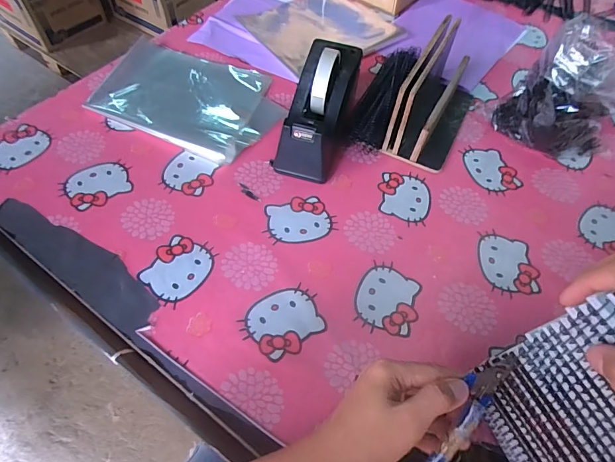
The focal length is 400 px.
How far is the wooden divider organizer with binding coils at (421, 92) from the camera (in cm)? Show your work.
Edge pixels: (460, 19), (397, 159)
Physical size: about 22.5 cm
Size in the image = sqrt((460 - 397)^2 + (159 - 19)^2) = 154 px
Distance = focal length * physical size / size in the image = 400 * 22.5 / 154 = 58.4 cm
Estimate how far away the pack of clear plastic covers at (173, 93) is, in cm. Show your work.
Edge pixels: (116, 65), (271, 128)
Physical size: about 26.8 cm
Size in the image = sqrt((271 - 116)^2 + (128 - 65)^2) = 167 px
Distance = focal length * physical size / size in the image = 400 * 26.8 / 167 = 64.2 cm
